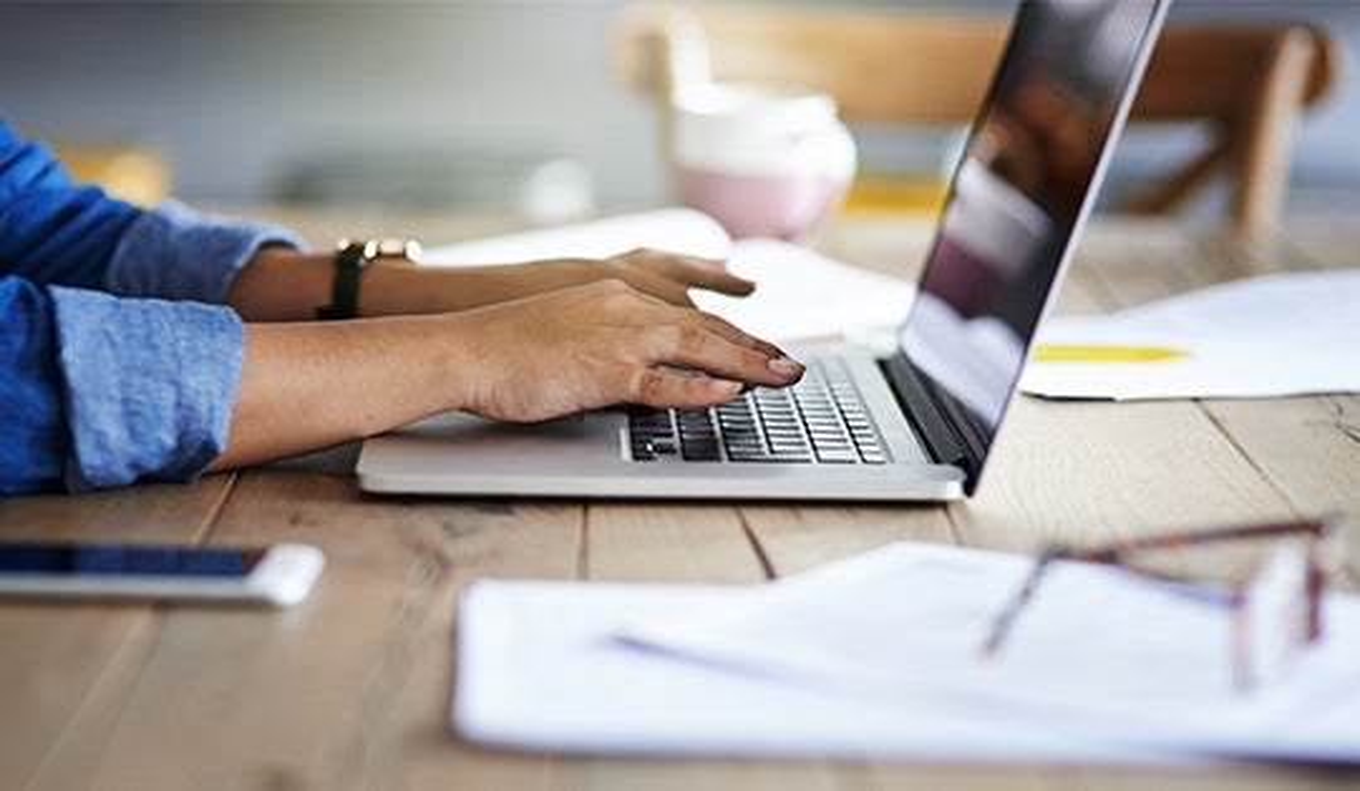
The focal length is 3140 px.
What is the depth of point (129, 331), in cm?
133.0
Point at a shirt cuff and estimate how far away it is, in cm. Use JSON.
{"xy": [187, 253], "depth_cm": 163.1}
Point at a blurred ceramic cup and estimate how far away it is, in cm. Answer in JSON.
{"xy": [761, 157], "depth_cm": 190.2}
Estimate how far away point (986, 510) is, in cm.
134.7
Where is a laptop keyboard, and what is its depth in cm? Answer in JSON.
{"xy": [766, 426], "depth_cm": 141.9}
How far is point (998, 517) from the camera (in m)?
1.336
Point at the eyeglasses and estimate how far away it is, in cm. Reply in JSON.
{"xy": [1250, 598], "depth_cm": 112.7}
